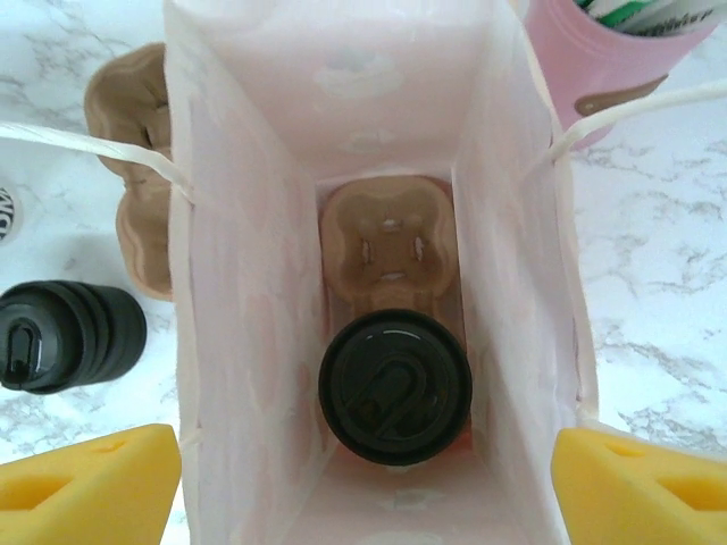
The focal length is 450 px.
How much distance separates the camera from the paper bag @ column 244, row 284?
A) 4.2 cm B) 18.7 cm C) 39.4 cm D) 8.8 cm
B
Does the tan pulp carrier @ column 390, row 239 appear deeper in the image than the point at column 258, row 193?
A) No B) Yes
B
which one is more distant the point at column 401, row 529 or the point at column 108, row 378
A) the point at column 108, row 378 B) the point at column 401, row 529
A
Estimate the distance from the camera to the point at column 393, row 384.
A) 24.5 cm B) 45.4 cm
A
